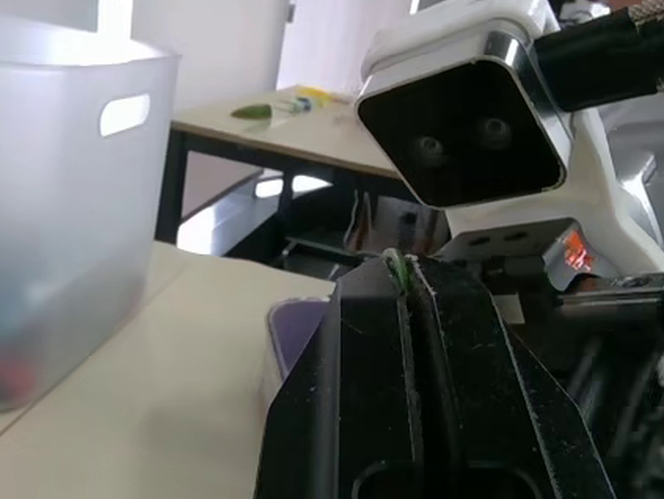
The z-distance from the camera to the spot at (474,129) is 14 centimetres.
The z-distance from the camera to the spot at (614,181) is 16 centimetres.
The z-distance from the camera to the spot at (43,415) is 41 centimetres.
The z-distance from the camera to the spot at (43,79) is 34 centimetres.
The z-distance from the camera to the spot at (587,82) is 13 centimetres.
